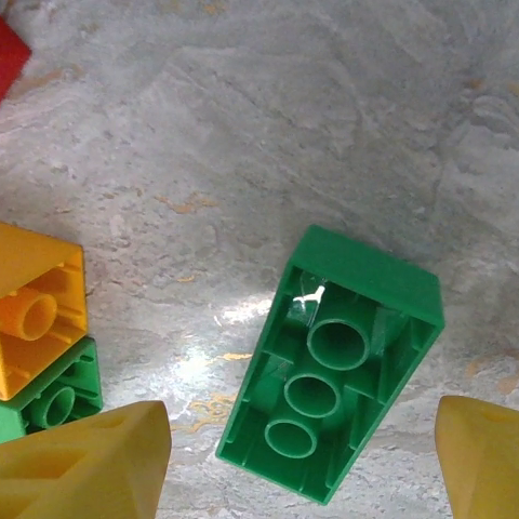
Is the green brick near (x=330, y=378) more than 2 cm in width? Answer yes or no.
yes
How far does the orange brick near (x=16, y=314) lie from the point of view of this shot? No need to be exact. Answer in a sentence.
That's 11 cm.
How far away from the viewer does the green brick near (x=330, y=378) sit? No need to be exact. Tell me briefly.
Roughly 9 cm.
